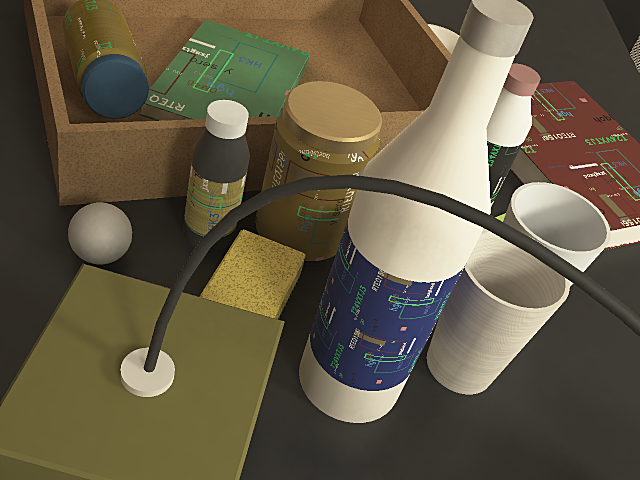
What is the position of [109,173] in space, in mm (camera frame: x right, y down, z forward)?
(-170, -54, 616)

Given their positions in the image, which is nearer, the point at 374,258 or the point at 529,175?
the point at 374,258

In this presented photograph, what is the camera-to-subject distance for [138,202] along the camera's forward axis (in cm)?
64.5

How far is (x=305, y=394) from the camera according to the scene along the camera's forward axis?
0.544m

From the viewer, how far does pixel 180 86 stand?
2.440 ft

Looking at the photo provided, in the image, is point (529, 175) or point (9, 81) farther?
point (529, 175)

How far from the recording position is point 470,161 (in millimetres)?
397

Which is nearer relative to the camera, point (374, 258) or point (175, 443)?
point (175, 443)

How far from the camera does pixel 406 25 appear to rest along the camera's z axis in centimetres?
84.6

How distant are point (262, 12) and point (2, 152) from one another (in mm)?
371

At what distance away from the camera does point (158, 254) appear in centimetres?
60.8

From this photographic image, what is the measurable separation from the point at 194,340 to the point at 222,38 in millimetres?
481

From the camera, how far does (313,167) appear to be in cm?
56.2

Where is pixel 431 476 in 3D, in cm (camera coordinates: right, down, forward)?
(7.6, 16.1, 51.9)

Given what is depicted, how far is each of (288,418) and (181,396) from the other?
0.467 ft

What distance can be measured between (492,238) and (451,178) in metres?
0.160

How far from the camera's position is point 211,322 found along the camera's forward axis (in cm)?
43.9
